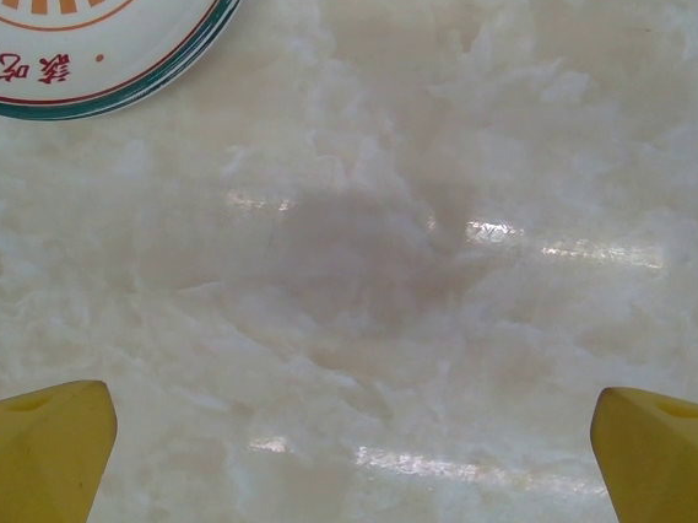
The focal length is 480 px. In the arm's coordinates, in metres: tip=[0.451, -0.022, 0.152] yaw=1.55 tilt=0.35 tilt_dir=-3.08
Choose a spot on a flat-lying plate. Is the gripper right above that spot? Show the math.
Flat-lying plate: at (82, 22)
Spot straight below the gripper: (360, 273)
Offset right in the image ≈ -0.126 m
Offset up in the image ≈ 0.113 m
Image right, in the arm's axes = (cos(yaw), sin(yaw)) = (cos(1.55), sin(1.55)) = (0.021, 1.000)
Image up, in the arm's axes = (-sin(yaw), cos(yaw)) = (-1.000, 0.021)
Move = offset right × image right + offset up × image up = -0.126 × (0.021, 1.000) + 0.113 × (-1.000, 0.021) = (-0.116, -0.124) m
New position = tip + move = (0.451, -0.022) + (-0.116, -0.124) = (0.335, -0.146) m
Length of the move = √((-0.116)² + (-0.124)²) = 0.170 m
Lined up (within 0.02 m)? 0.170 ≥ 0.02, so no
